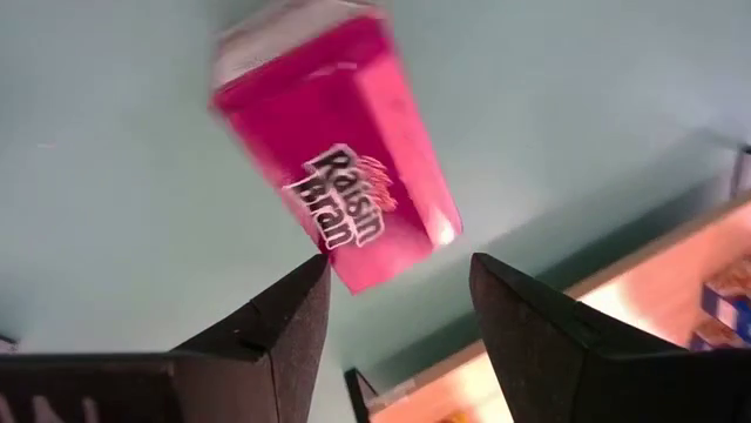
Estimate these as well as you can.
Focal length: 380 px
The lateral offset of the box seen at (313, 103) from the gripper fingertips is 2.4 cm to the left.
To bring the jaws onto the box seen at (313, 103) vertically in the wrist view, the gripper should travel 4.8 cm up.
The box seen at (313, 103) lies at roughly 8.5 cm from the camera.
